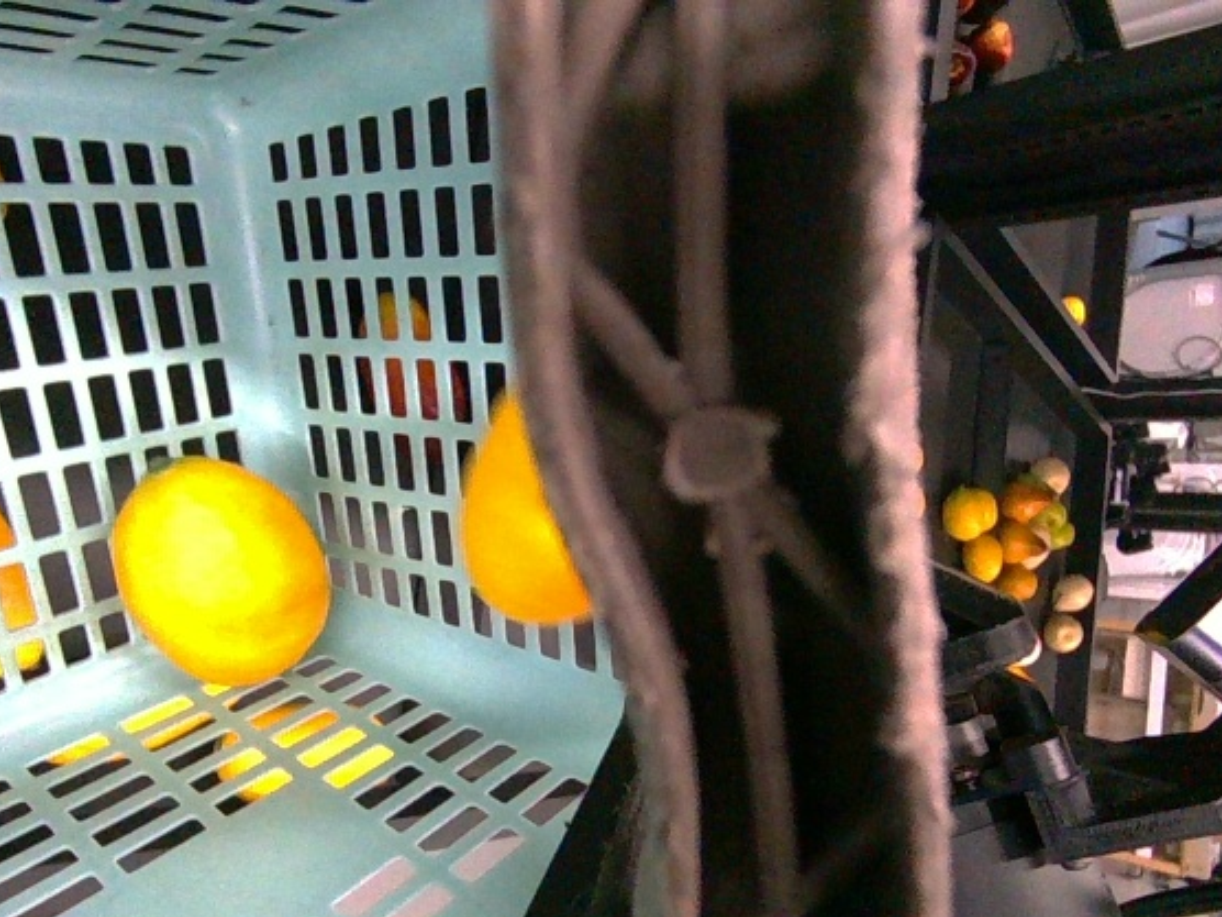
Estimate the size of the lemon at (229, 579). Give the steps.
Real span ≈ 8.0 cm
Opposite edges: (137, 487), (305, 655)
Span in the image = √((305 − 137)² + (655 − 487)²) = 238 px
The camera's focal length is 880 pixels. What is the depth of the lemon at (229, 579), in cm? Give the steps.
Distance = focal length × real span ÷ span in the image = 880 × 8.0 ÷ 238 = 29.6 cm
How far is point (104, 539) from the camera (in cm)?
30.1
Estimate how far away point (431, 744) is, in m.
0.28
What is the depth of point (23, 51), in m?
0.24
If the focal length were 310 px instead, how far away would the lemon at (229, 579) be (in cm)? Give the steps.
Distance = focal length × real span ÷ span in the image = 310 × 8.0 ÷ 238 = 10.4 cm
